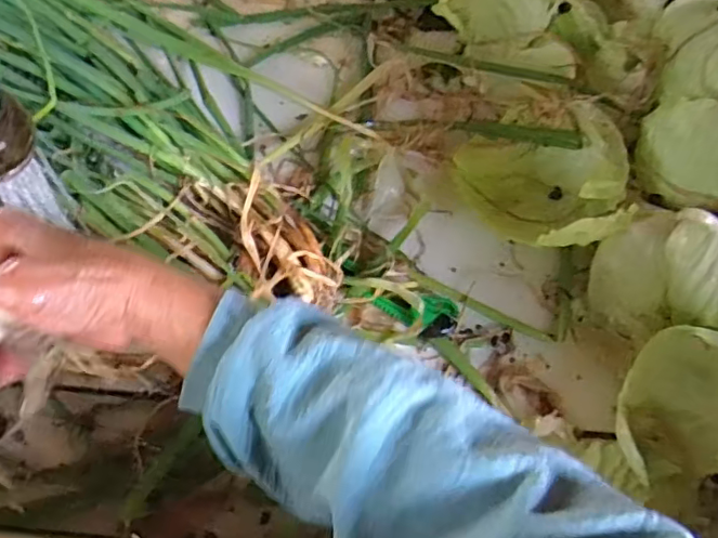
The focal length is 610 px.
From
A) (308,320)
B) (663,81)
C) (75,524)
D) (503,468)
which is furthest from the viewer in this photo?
(663,81)

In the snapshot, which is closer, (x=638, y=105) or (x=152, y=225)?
(x=152, y=225)

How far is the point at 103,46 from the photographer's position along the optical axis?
501 mm

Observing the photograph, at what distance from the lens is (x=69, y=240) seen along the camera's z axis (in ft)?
0.867

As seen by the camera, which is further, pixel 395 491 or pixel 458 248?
pixel 458 248

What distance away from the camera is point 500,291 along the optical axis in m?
0.504

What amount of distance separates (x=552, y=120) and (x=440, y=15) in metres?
0.179

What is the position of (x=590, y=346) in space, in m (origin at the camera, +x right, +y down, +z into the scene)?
(0.180, 0.062, 0.495)

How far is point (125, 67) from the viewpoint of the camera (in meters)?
0.492

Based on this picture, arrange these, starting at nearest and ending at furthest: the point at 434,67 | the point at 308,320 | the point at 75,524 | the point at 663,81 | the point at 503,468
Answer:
the point at 503,468 → the point at 308,320 → the point at 75,524 → the point at 663,81 → the point at 434,67

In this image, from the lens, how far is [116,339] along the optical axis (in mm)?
282

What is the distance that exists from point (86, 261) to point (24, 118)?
6.3 cm

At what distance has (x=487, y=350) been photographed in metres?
0.485

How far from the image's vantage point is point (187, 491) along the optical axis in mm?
428

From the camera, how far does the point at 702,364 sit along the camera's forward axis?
45.3 centimetres

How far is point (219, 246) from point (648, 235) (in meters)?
0.314

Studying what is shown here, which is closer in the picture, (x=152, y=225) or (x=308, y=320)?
(x=308, y=320)

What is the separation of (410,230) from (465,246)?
0.170ft

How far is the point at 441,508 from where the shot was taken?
0.797 ft

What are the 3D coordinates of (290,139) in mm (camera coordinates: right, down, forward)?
(-59, -108, 519)

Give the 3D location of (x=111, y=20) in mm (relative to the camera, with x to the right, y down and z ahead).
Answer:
(-220, -219, 538)

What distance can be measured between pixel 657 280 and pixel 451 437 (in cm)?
27.6

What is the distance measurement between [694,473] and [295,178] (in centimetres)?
37.3
